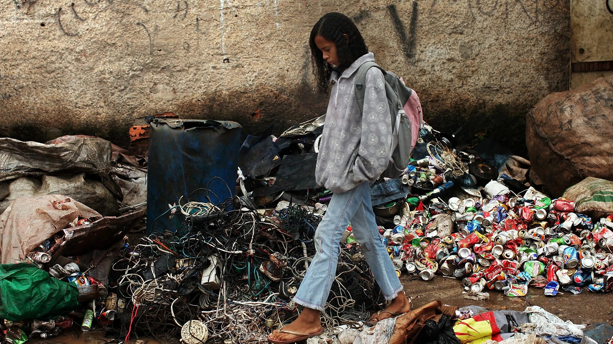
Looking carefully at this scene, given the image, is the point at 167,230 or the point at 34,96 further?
the point at 34,96

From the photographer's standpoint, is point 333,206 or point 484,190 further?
point 484,190

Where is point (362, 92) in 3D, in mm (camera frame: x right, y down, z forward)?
(285, -408, 2641)

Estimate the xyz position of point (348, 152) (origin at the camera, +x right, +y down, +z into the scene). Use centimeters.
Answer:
(22, -10, 269)

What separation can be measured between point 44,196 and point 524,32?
5.30 metres

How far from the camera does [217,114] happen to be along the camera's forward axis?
5.94 metres

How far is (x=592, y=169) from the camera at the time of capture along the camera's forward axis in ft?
15.1

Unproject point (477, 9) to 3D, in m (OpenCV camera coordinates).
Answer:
(1.98, -1.88, 5.96)

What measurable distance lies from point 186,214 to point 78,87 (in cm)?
316

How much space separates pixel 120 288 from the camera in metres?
3.25

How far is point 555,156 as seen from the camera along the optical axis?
16.0ft

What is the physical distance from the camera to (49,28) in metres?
5.69

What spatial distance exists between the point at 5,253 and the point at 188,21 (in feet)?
10.8

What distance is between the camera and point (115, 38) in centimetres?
574

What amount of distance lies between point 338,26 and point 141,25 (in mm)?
3768

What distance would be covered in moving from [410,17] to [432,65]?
599 mm

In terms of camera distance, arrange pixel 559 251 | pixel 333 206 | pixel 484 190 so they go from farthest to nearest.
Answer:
1. pixel 484 190
2. pixel 559 251
3. pixel 333 206

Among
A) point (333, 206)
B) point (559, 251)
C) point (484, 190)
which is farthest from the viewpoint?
point (484, 190)

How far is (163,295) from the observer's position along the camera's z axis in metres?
3.05

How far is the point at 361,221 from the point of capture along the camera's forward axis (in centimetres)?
290

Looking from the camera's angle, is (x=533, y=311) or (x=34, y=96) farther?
(x=34, y=96)

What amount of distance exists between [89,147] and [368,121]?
9.88ft

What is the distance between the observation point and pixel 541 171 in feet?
16.7
